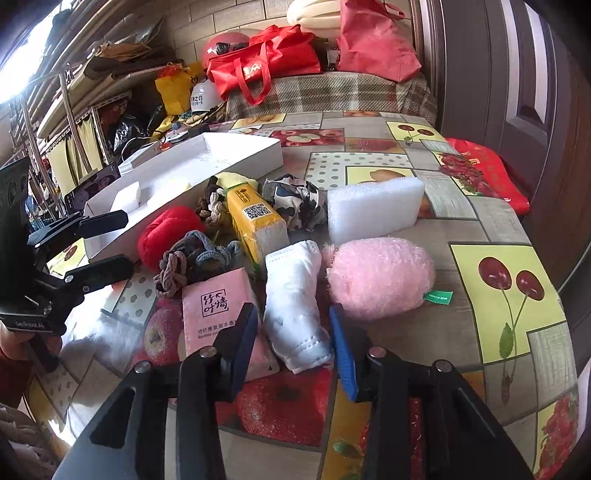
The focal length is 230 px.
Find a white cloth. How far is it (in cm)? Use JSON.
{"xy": [298, 339], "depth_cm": 10.7}
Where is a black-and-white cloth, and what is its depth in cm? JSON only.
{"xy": [300, 202], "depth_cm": 20.3}
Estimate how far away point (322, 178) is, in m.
0.293
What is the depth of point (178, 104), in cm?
80.3
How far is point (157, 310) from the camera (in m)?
0.171
